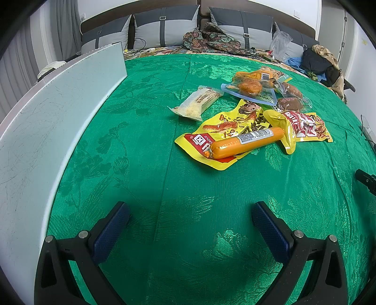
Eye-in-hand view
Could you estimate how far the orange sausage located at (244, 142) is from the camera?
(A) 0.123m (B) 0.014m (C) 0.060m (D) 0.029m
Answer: A
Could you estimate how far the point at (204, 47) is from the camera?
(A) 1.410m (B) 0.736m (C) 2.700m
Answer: B
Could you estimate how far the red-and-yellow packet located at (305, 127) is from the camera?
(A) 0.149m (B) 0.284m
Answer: A
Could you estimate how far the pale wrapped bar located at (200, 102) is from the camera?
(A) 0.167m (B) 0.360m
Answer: A
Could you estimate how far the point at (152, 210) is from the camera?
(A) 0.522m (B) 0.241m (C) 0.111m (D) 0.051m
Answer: C
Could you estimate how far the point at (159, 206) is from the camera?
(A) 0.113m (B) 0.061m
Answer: A
